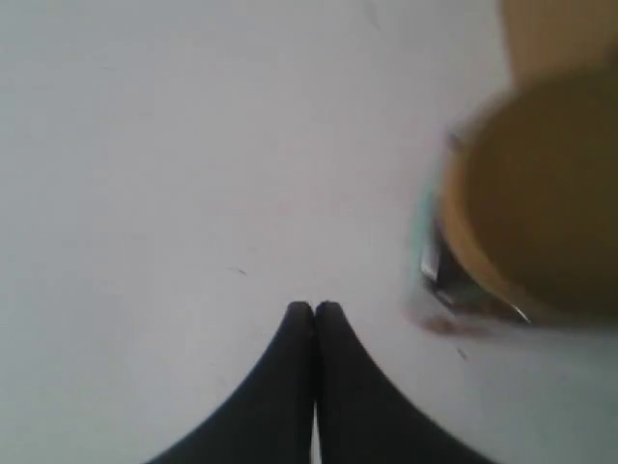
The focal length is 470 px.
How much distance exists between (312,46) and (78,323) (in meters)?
0.267

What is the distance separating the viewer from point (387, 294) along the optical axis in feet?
0.981

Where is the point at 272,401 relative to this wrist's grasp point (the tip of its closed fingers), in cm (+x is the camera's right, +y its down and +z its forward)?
(-0.7, -0.2, -4.5)

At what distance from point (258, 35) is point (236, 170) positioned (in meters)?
0.126

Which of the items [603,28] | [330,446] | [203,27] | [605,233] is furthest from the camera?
[203,27]

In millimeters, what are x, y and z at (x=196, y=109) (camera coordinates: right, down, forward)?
(-87, -79, 375)

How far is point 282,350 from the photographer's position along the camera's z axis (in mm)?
91

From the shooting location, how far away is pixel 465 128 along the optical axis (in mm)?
337

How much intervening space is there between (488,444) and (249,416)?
24.0cm

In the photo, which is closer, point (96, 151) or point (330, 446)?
point (330, 446)

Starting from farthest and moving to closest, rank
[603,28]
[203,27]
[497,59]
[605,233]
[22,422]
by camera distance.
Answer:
[203,27], [497,59], [22,422], [603,28], [605,233]

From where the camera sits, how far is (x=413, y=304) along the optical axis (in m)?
0.294

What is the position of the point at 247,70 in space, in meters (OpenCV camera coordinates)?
(-0.048, -0.113, 0.383)

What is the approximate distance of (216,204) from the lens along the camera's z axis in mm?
340

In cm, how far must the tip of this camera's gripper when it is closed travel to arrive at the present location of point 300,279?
19.2

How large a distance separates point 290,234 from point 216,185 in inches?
2.69

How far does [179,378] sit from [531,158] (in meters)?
0.242

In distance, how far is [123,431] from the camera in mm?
293

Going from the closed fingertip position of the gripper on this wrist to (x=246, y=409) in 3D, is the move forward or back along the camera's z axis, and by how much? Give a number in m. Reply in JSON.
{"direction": "back", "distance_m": 0.047}

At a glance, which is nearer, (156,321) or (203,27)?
(156,321)

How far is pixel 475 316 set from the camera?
287mm

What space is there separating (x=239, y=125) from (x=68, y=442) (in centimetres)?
23.9

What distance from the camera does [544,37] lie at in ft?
0.944

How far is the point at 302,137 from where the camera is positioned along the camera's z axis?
35.2 cm

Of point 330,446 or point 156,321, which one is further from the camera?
point 156,321

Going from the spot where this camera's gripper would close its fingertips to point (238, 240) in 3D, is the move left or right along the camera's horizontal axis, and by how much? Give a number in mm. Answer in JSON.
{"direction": "left", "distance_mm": 49}

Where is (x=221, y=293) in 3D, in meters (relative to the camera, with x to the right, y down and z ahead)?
(-0.057, 0.055, 0.315)
